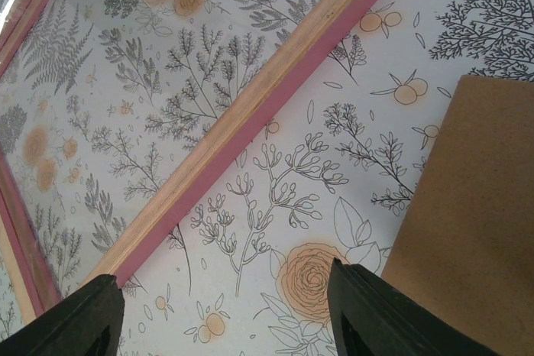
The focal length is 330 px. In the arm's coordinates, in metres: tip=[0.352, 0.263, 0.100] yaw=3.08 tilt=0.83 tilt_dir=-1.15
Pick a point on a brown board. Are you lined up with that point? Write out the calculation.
Brown board: pixel (463, 266)
Where the gripper would land if lowered straight down: (304, 281)
Offset right in the image ≈ 0.068 m
Offset up in the image ≈ 0.007 m
Image right, in the arm's axes = (cos(yaw), sin(yaw)) = (cos(3.08), sin(3.08)) = (-0.998, 0.062)
Image up, in the arm's axes = (-sin(yaw), cos(yaw)) = (-0.062, -0.998)
Move = offset right × image right + offset up × image up = 0.068 × (-0.998, 0.062) + 0.007 × (-0.062, -0.998) = (-0.068, -0.003) m
Target = tip + move = (0.352, 0.263) + (-0.068, -0.003) = (0.284, 0.260) m
Length of the move = √((-0.068)² + (-0.003)²) = 0.068 m
Lined up (within 0.02 m)? 0.068 ≥ 0.02, so no
